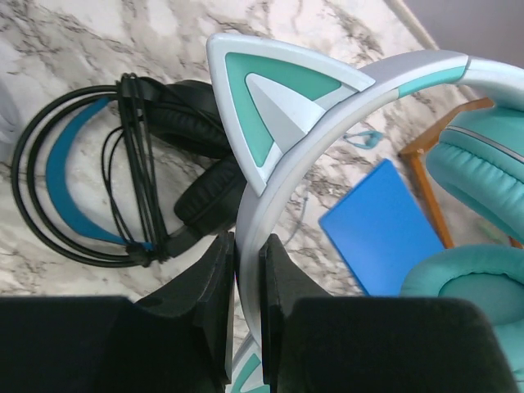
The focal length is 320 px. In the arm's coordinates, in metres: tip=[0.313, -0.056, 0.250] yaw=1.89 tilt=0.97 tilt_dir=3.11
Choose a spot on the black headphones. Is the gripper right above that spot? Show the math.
Black headphones: pixel (177, 114)
Going straight down, the gripper lands at: (165, 219)
Offset right in the picture ≈ -0.006 m, ignoring height (the point only appears right of the landing spot because of the viewpoint)
Offset up in the picture ≈ 0.095 m
Picture right, in the arm's axes = (cos(yaw), sin(yaw)) = (cos(1.89), sin(1.89)) = (-0.314, 0.949)
Picture up, in the arm's axes = (-sin(yaw), cos(yaw)) = (-0.949, -0.314)
Move = offset right × picture right + offset up × picture up = -0.006 × (-0.314, 0.949) + 0.095 × (-0.949, -0.314) = (-0.088, -0.036) m
Target = tip + move = (0.313, -0.056) + (-0.088, -0.036) = (0.225, -0.092) m
Distance to move = √((-0.088)² + (-0.036)²) = 0.095 m
Lined up (within 0.02 m)? 0.095 ≥ 0.02, so no
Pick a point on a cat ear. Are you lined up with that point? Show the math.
Cat ear: pixel (275, 88)
Going straight down, the gripper lands at: (165, 219)
Offset right in the picture ≈ -0.010 m, ignoring height (the point only appears right of the landing spot because of the viewpoint)
Offset up in the picture ≈ 0.056 m
Picture right, in the arm's axes = (cos(yaw), sin(yaw)) = (cos(1.89), sin(1.89)) = (-0.314, 0.949)
Picture up, in the arm's axes = (-sin(yaw), cos(yaw)) = (-0.949, -0.314)
Move = offset right × picture right + offset up × picture up = -0.010 × (-0.314, 0.949) + 0.056 × (-0.949, -0.314) = (-0.050, -0.027) m
Target = tip + move = (0.313, -0.056) + (-0.050, -0.027) = (0.263, -0.083) m
Distance to move = √((-0.050)² + (-0.027)²) = 0.057 m
Lined up (within 0.02 m)? 0.057 ≥ 0.02, so no
